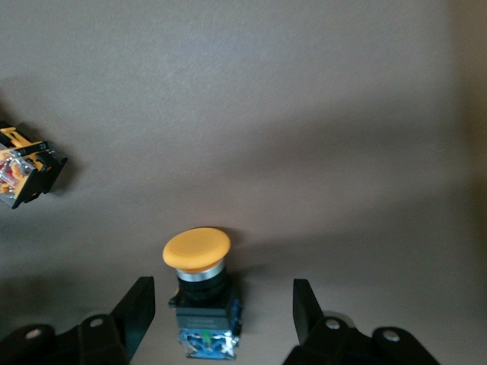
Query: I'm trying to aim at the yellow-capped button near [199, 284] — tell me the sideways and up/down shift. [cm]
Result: The offset is 1.4 centimetres to the left and 0.5 centimetres up.
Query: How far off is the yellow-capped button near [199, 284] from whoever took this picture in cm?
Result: About 16.0 centimetres.
